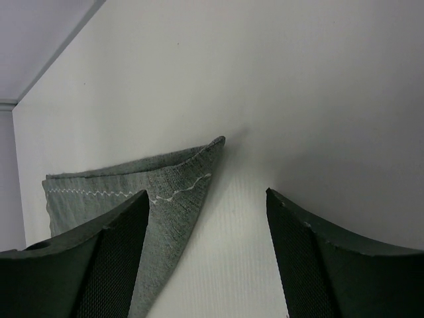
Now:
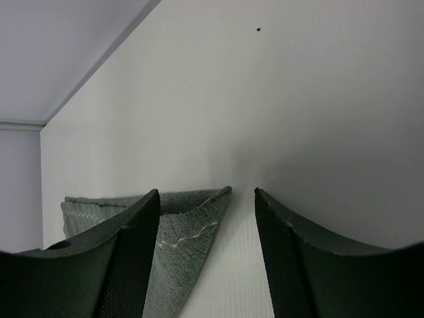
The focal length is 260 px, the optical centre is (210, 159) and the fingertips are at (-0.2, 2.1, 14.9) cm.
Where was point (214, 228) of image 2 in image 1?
[208, 180]
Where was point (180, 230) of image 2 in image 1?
[175, 182]
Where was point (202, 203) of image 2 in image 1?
[197, 153]
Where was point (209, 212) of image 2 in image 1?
[204, 162]
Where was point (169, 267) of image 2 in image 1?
[163, 223]
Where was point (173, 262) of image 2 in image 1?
[167, 217]
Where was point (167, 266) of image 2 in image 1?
[161, 222]
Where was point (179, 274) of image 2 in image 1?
[174, 229]
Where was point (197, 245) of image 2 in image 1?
[191, 197]
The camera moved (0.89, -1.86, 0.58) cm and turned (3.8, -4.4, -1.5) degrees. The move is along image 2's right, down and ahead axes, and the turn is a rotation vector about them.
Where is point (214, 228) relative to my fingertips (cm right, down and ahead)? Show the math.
In image 1: (208, 180)
Lens distortion: small
Without the rotation = (208, 180) rotated by (-3.8, 4.4, 1.5) degrees = (227, 198)
Parallax in y = 198 - 228 = -30 px
Pixels from centre = 198 - 159 = 39 px
Depth = (focal length * move down - pixels from centre * move ahead) / parallax = (260 * (-1.86) - 39 * 0.58) / (-30) = (-483.6 - 22.62) / (-30) = -506.22 / (-30) = 16.9 cm
Right of the camera = (x - centre x) * depth / focal length = (214 - 210) * 16.9 / 260 = 0.3 cm
Down from the camera = (y - centre y) * depth / focal length = (228 - 159) * 16.9 / 260 = 4.5 cm
Offset = (right, down, depth) - fingertips = (0.3, 4.5, 16.9) - (-0.2, 2.1, 14.9) = (0.5, 2.4, 2.0) cm
Is that point where the fingertips would close? no
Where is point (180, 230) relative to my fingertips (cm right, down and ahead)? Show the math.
In image 1: (175, 182)
Lens distortion: small
Without the rotation = (175, 182) rotated by (-3.8, 4.4, 1.5) degrees = (194, 199)
Parallax in y = 199 - 230 = -31 px
Pixels from centre = 199 - 159 = 40 px
Depth = (focal length * move down - pixels from centre * move ahead) / parallax = (260 * (-1.86) - 40 * 0.58) / (-31) = (-483.6 - 23.2) / (-31) = -506.8 / (-31) = 16.3 cm
Right of the camera = (x - centre x) * depth / focal length = (180 - 210) * 16.3 / 260 = -1.9 cm
Down from the camera = (y - centre y) * depth / focal length = (230 - 159) * 16.3 / 260 = 4.5 cm
Offset = (right, down, depth) - fingertips = (-1.9, 4.5, 16.3) - (-0.2, 2.1, 14.9) = (-1.7, 2.4, 1.4) cm
Is that point where the fingertips would close? no
